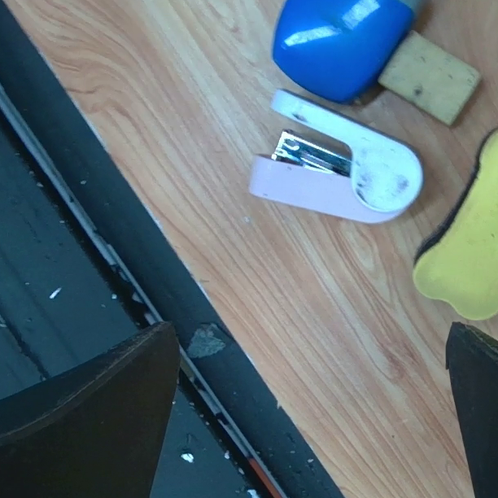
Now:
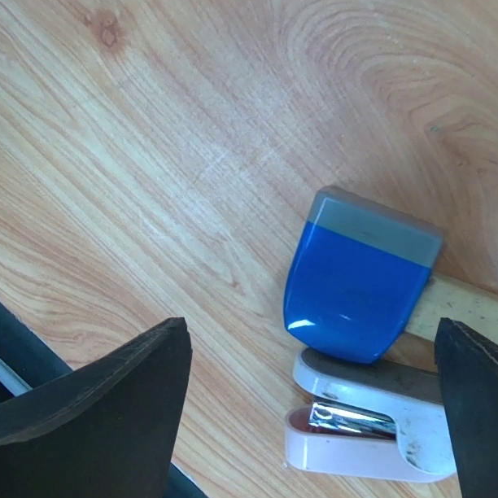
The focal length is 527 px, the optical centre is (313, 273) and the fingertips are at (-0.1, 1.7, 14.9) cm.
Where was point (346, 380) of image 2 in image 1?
[316, 105]
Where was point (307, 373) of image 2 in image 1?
[281, 94]
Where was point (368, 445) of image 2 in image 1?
[325, 176]
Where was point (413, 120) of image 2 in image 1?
out of view
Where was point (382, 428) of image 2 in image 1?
[341, 166]
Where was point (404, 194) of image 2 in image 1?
out of view
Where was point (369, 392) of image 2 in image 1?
[335, 118]
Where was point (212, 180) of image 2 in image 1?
out of view
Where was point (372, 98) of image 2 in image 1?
out of view
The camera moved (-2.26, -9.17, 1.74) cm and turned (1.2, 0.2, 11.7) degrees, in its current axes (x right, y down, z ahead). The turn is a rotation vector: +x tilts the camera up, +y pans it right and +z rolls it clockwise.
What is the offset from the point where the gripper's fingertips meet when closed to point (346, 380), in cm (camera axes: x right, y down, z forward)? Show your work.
Same point in image 1: (316, 105)
Lens distortion: small
Without the rotation = (316, 105) rotated by (-1.2, -0.2, -11.7) degrees = (281, 120)
Parallax in y = 120 - 380 = -260 px
Pixels from centre = 120 - 273 = -153 px
Depth = (focal length × move down - pixels from centre × move ahead) / parallax = (527 × (-9.17) - (-153) × 1.74) / (-260) = (-4832.59 - (-266.22)) / (-260) = -4566.37 / (-260) = 17.6 cm
Right of the camera = (x - centre x) × depth / focal length = (346 - 313) × 17.6 / 527 = 1.1 cm
Down from the camera = (y - centre y) × depth / focal length = (380 - 273) × 17.6 / 527 = 3.6 cm
From the fingertips = (right, down, depth) - fingertips = (1.1, 3.6, 17.6) - (-0.1, 1.7, 14.9) = (1.2, 1.9, 2.7) cm
Between the fingers? no
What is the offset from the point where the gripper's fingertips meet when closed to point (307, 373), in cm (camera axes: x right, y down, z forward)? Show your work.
Same point in image 1: (281, 94)
Lens distortion: small
Without the rotation = (281, 94) rotated by (-1.2, -0.2, -11.7) degrees = (245, 116)
Parallax in y = 116 - 373 = -257 px
Pixels from centre = 116 - 273 = -157 px
Depth = (focal length × move down - pixels from centre × move ahead) / parallax = (527 × (-9.17) - (-157) × 1.74) / (-257) = (-4832.59 - (-273.18)) / (-257) = -4559.41 / (-257) = 17.7 cm
Right of the camera = (x - centre x) × depth / focal length = (307 - 313) × 17.7 / 527 = -0.2 cm
Down from the camera = (y - centre y) × depth / focal length = (373 - 273) × 17.7 / 527 = 3.4 cm
From the fingertips = (right, down, depth) - fingertips = (-0.2, 3.4, 17.7) - (-0.1, 1.7, 14.9) = (-0.1, 1.7, 2.8) cm
Between the fingers? no
